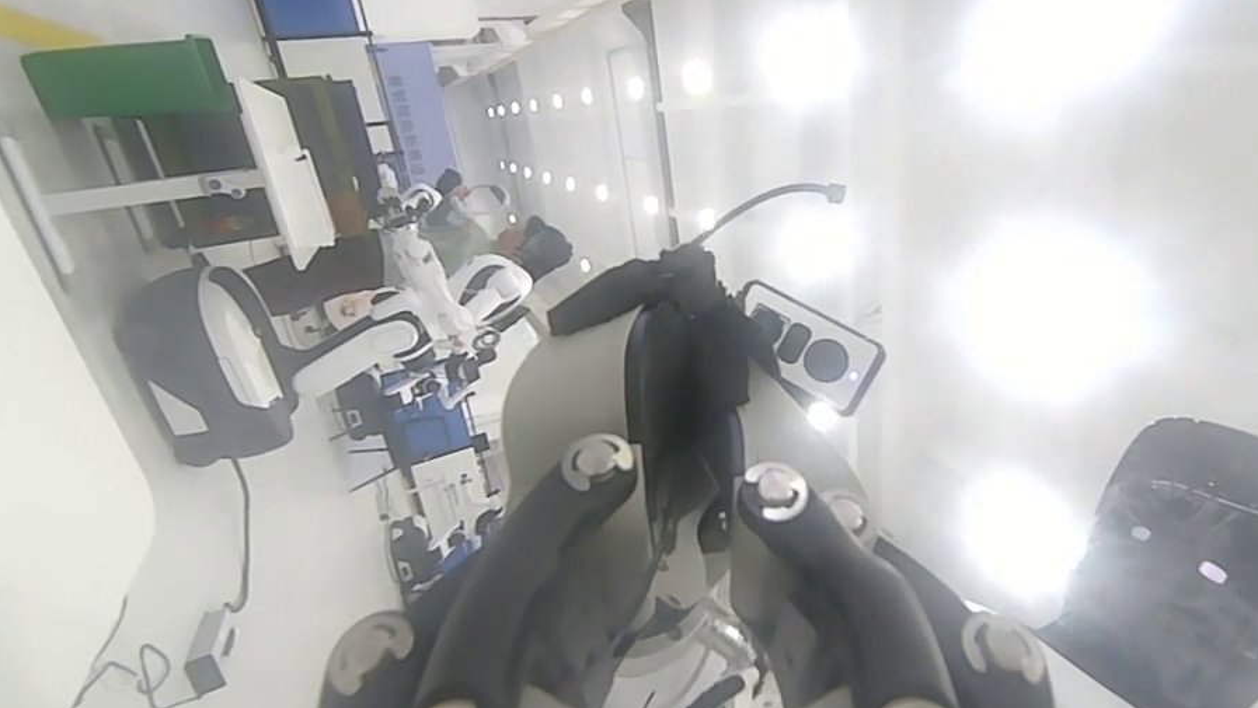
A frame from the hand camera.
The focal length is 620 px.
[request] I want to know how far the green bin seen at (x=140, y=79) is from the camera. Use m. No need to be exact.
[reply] 2.06
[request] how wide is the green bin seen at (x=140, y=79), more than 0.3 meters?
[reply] No.
